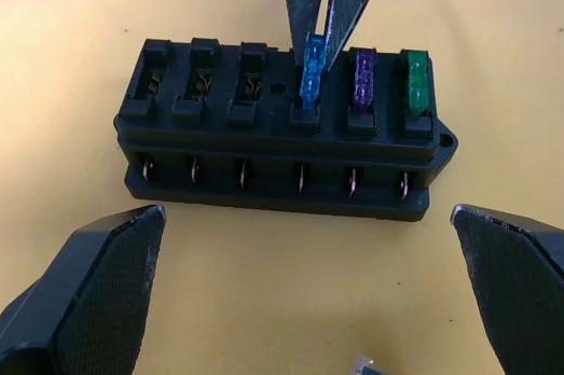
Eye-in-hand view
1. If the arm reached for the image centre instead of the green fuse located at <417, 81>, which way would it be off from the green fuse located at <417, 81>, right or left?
Left.
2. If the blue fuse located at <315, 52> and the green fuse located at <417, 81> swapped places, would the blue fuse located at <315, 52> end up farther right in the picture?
Yes.
